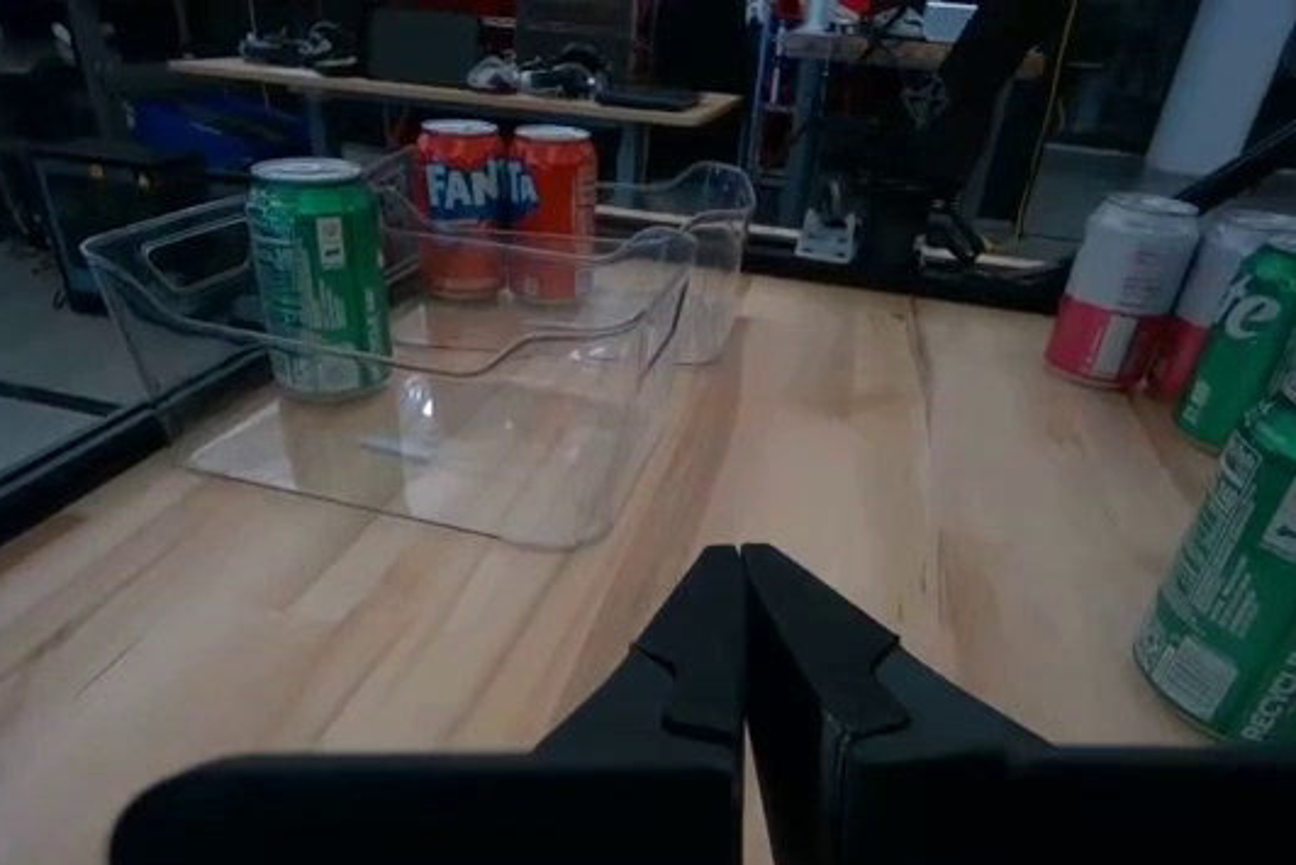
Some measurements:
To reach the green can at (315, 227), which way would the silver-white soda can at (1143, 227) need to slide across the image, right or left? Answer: Left
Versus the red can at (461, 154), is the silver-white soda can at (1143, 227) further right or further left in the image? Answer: Right
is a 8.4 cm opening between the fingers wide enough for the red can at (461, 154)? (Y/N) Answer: Y
